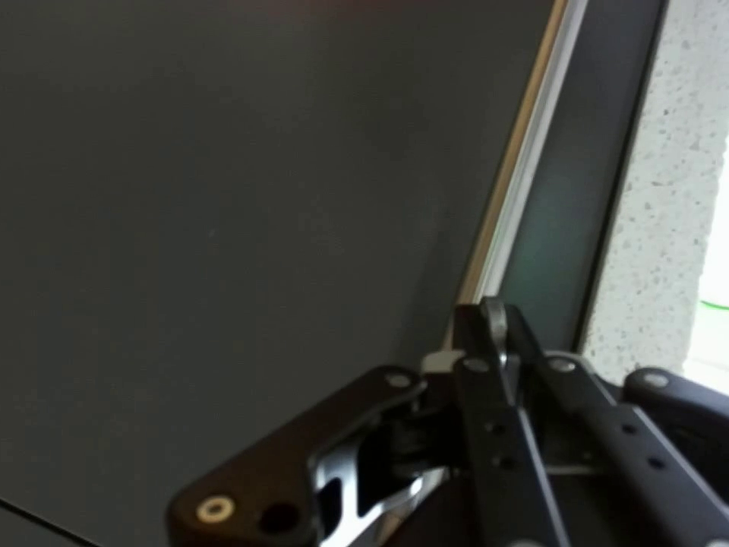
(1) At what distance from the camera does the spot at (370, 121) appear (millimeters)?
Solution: About 263 millimeters from the camera.
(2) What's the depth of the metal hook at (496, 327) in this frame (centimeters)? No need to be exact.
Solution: About 15 centimeters from the camera.
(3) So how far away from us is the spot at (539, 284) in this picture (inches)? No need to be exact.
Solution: 9 inches.
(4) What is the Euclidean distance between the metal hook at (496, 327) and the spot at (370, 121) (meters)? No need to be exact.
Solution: ~0.15 meters
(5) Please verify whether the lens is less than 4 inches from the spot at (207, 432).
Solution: No
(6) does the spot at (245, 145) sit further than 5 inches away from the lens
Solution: Yes
